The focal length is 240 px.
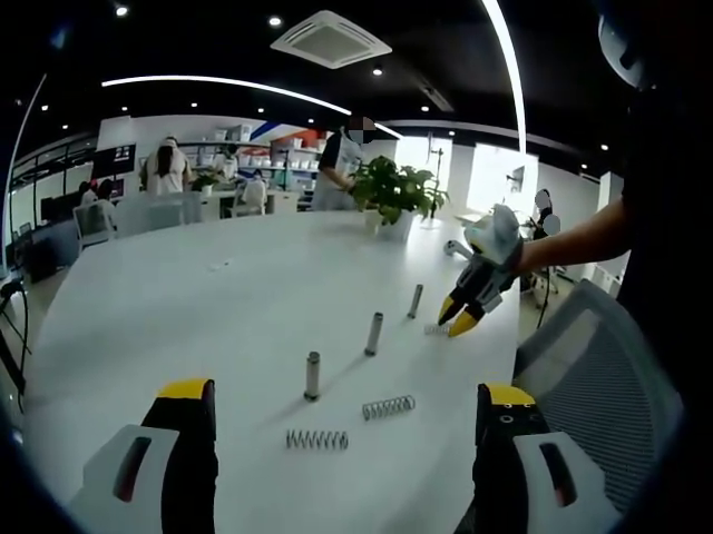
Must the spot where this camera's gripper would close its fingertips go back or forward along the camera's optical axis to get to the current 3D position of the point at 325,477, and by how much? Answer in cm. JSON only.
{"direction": "forward", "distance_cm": 1.9}

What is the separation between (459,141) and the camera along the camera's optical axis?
436.3 centimetres

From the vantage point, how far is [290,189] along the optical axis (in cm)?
399.1

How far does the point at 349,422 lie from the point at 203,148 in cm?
518.9

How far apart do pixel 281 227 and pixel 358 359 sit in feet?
2.571

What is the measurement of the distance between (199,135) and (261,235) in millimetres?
4686

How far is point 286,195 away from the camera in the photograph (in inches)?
119.84

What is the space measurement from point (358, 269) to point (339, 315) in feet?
0.706

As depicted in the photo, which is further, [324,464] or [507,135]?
[507,135]

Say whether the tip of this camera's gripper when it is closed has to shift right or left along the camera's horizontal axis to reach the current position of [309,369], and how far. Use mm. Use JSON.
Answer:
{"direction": "left", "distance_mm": 42}

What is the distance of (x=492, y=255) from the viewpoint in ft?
0.890

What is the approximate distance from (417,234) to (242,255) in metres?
0.831

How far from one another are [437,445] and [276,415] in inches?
6.04

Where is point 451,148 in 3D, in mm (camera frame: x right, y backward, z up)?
(2282, -4520, 2960)

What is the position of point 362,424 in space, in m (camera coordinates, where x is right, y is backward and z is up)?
(0.009, -0.191, -0.139)

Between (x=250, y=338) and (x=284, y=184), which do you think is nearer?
(x=250, y=338)

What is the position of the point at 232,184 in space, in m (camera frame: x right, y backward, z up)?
(-1.752, -2.923, 1.347)

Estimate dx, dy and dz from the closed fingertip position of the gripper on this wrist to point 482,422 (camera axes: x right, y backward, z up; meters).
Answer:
(0.049, 0.044, -0.001)

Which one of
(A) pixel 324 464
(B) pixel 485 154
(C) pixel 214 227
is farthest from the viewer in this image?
(B) pixel 485 154

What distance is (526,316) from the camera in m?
2.092

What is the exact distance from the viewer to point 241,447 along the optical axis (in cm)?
14.4

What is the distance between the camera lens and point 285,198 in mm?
3034

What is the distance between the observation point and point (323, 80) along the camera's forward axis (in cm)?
330.1

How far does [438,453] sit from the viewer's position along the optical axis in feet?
0.524

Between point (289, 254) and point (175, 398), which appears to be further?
point (289, 254)

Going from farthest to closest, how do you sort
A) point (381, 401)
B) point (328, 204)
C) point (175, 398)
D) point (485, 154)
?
point (485, 154) → point (328, 204) → point (381, 401) → point (175, 398)

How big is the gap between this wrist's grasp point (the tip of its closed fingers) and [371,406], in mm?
121
